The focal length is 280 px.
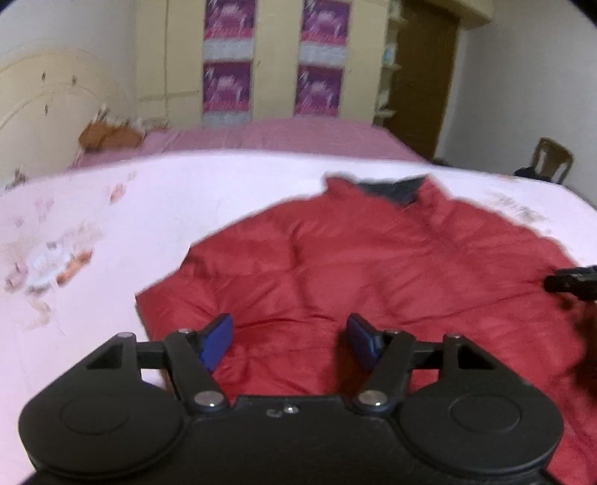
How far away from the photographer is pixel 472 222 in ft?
0.919

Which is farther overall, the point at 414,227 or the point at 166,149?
the point at 166,149

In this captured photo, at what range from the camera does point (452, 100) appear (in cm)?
256.8

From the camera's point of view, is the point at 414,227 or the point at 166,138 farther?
the point at 166,138

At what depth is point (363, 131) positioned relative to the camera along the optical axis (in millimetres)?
1638

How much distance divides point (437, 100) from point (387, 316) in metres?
3.403

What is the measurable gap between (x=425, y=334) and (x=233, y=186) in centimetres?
27.1

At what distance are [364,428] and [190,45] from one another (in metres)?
2.352

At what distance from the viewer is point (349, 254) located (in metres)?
0.215

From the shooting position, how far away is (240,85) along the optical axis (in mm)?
1876

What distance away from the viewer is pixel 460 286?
0.671 ft

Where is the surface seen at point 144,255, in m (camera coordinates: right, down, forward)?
(-0.131, 0.003, 0.222)

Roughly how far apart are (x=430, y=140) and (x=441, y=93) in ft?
2.043

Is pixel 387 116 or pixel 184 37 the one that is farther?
pixel 387 116

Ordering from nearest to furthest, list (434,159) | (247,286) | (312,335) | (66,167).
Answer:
(312,335), (247,286), (66,167), (434,159)

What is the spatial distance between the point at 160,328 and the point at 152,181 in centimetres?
25.7

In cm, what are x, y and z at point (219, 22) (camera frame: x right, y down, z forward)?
(-54.7, -171.1, 149.9)

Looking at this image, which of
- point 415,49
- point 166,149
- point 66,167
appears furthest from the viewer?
point 415,49

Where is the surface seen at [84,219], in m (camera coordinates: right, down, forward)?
(-0.245, -0.039, 0.258)

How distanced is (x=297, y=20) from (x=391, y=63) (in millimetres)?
1064

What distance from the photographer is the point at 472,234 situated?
0.868ft

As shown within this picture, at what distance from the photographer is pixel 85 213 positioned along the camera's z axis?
0.875 ft

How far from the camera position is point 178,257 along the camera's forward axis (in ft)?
0.740
